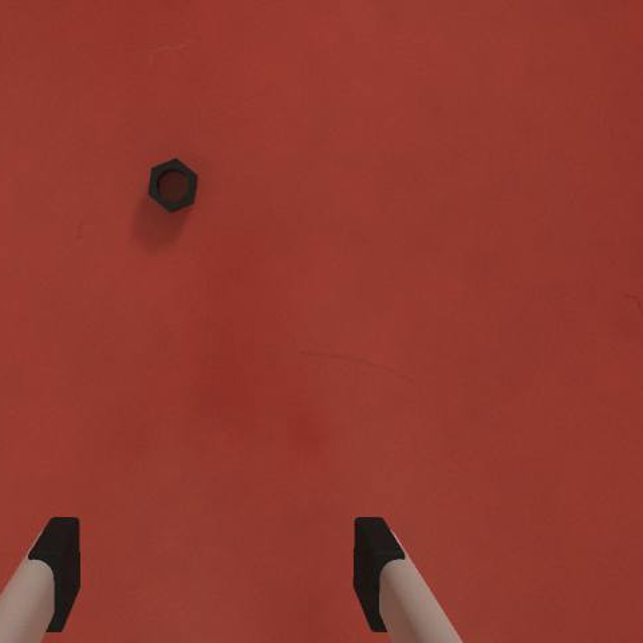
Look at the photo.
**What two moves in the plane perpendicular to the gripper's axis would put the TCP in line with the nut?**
1.5 centimeters left, 9.0 centimeters up

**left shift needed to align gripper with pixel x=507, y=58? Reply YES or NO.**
NO

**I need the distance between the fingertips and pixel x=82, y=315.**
8.1 centimeters

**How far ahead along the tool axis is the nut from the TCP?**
4.5 centimeters

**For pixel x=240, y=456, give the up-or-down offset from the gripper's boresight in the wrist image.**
0.7 centimeters up

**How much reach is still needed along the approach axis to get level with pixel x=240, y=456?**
4.9 centimeters

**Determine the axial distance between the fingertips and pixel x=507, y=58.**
5.0 centimeters

